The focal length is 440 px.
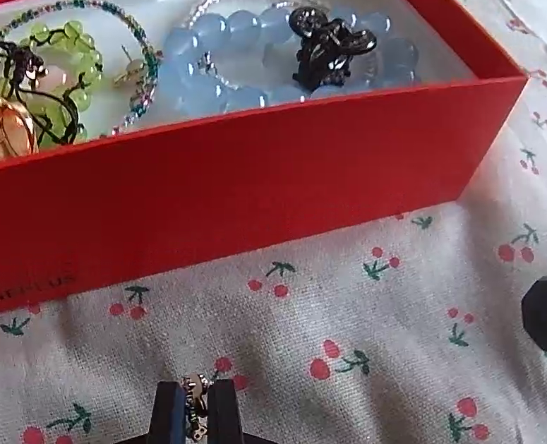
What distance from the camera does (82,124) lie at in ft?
0.386

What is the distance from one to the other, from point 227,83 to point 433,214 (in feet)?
0.266

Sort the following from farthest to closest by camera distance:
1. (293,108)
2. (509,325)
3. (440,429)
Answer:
(509,325) > (440,429) > (293,108)

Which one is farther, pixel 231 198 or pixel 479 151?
pixel 479 151

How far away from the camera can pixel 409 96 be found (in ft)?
0.394

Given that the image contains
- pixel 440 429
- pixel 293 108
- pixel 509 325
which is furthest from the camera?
pixel 509 325

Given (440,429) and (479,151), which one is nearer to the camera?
(440,429)

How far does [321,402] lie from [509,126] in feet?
0.457

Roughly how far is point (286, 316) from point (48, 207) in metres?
0.070

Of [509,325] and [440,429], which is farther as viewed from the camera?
[509,325]

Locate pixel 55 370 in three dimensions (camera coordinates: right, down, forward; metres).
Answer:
(-0.056, 0.039, 0.123)

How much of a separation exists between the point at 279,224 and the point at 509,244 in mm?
83

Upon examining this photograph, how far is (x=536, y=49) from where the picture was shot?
24.0 cm

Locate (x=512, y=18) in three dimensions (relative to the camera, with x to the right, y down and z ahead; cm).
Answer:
(13.6, -11.3, 25.3)

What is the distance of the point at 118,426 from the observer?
0.390ft

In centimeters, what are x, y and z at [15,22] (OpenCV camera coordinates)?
(-7.7, -6.3, 13.8)

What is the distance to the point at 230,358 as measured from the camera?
133 mm

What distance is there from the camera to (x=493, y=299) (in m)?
0.154

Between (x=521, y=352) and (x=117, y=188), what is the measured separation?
127mm

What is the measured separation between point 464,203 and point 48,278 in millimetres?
136

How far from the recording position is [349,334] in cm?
14.2

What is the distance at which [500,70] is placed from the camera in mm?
142

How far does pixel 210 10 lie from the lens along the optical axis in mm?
161
